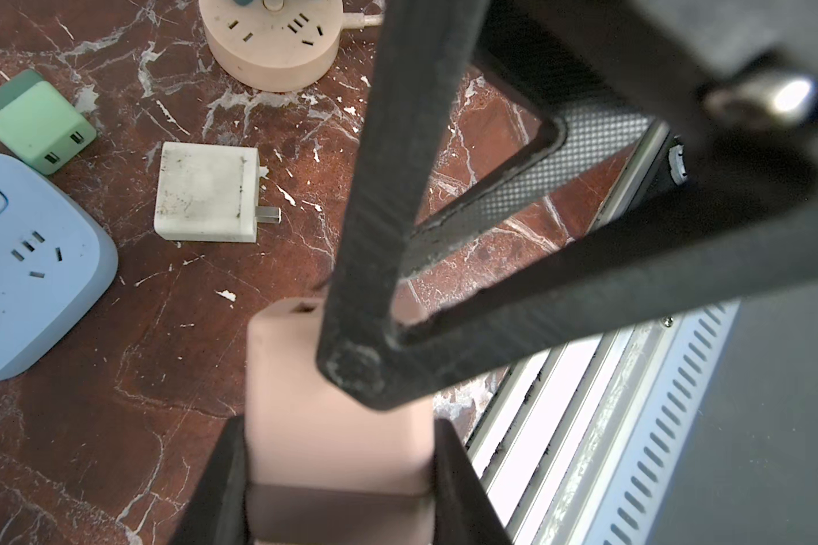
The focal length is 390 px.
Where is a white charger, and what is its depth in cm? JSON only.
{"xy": [206, 194], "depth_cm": 23.3}
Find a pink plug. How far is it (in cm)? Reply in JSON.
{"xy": [289, 376], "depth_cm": 7.8}
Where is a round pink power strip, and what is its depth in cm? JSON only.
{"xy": [271, 35], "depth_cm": 27.0}
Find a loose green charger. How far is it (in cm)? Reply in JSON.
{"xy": [35, 121], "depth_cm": 22.9}
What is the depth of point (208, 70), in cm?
28.6
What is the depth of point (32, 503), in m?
0.209
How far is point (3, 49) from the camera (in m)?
0.261
